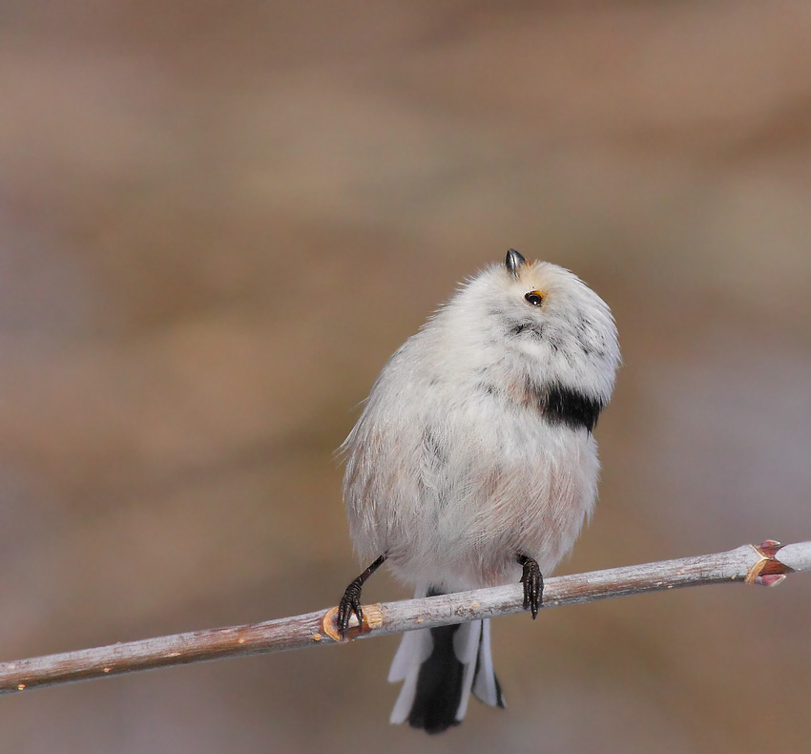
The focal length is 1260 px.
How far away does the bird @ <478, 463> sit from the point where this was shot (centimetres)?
The depth is 24.6 centimetres.

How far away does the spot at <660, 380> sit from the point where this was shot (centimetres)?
The depth is 34.3 centimetres.

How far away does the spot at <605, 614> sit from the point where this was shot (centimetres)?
The depth is 33.7 centimetres.

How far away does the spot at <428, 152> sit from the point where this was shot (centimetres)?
The depth is 36.5 centimetres.

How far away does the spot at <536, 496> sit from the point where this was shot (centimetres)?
The depth is 25.0 centimetres.

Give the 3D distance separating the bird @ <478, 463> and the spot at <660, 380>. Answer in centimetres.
Roughly 11.3 centimetres.

